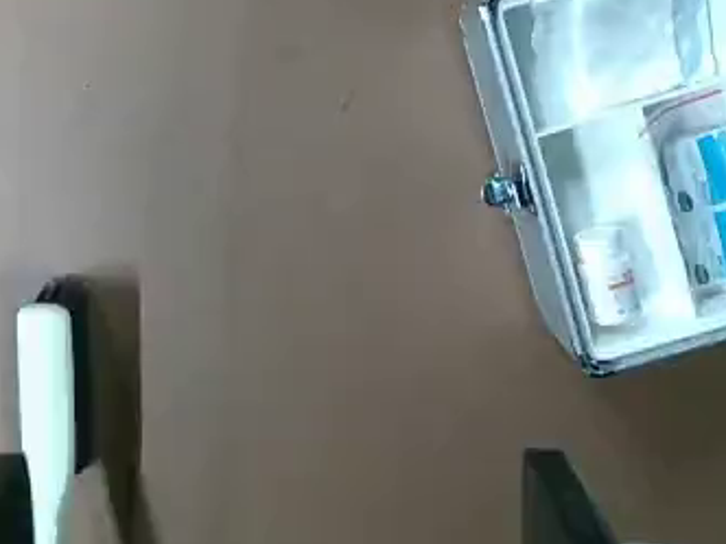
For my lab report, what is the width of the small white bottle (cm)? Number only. 3.3
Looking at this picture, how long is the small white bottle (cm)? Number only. 6.2
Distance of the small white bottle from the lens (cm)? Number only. 52.0
